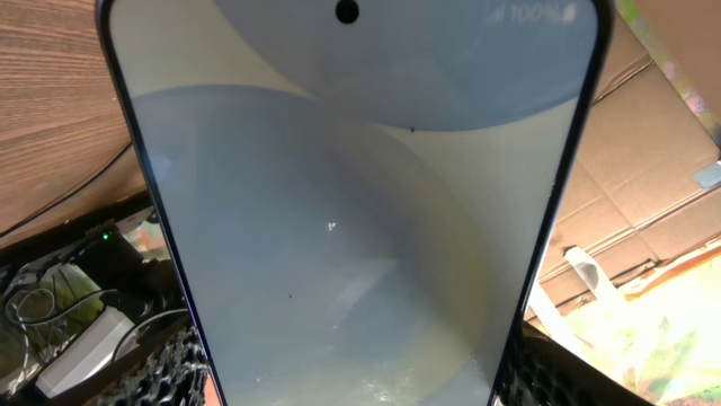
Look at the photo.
Input: What is the distance between the camera and pixel x=141, y=103? No need to be exact. Answer in a sentence.
Output: The depth is 6cm.
Input: What is the distance between the camera and pixel x=372, y=191? No need to be exact. Answer in a sentence.
Output: The depth is 7cm.
Input: What is the distance between the camera and pixel x=561, y=376? No need to be exact. Answer in a sentence.
Output: The depth is 7cm.
